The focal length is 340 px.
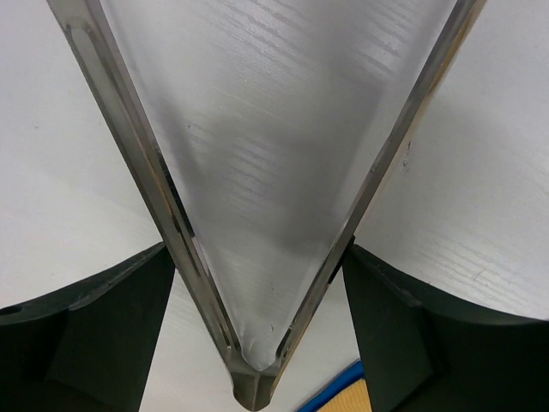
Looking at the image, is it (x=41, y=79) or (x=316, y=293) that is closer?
(x=41, y=79)

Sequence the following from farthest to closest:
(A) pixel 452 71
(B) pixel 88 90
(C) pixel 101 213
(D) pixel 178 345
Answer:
1. (D) pixel 178 345
2. (C) pixel 101 213
3. (B) pixel 88 90
4. (A) pixel 452 71

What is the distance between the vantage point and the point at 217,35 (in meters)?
0.116

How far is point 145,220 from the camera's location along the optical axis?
6.24 inches

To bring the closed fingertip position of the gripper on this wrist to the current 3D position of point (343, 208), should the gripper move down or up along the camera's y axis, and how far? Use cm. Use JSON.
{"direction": "up", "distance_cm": 1.8}

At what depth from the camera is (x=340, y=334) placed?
0.573 ft

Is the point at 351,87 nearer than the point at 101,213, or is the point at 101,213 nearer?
the point at 351,87

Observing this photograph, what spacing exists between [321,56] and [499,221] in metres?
0.096

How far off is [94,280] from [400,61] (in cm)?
11.9

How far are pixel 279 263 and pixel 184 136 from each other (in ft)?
0.232

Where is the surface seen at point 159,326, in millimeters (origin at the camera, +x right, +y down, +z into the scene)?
(-45, 46, 133)

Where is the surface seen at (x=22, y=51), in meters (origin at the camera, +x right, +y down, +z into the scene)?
(-0.097, -0.062, 0.129)

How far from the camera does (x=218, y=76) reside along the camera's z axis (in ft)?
0.402

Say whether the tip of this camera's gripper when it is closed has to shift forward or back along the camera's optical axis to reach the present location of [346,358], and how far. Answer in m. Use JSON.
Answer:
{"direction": "forward", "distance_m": 0.033}

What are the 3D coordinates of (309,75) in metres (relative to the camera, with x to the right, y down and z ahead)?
(0.013, -0.048, 0.118)

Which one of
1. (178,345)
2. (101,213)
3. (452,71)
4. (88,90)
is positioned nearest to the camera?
(452,71)

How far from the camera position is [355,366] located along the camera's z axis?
0.182 meters

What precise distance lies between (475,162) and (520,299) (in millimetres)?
72

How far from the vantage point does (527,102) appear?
112 millimetres

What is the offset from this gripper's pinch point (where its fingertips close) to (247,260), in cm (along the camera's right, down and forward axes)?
(-0.6, 0.7, 1.1)

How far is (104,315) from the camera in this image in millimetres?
88

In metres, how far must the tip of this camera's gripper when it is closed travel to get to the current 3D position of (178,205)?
0.041

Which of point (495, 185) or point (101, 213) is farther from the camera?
point (101, 213)

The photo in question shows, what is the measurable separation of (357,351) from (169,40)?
17.0 centimetres

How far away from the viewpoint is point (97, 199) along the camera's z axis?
0.516 feet

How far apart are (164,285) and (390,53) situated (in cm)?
12.1

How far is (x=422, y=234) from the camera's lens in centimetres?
14.1
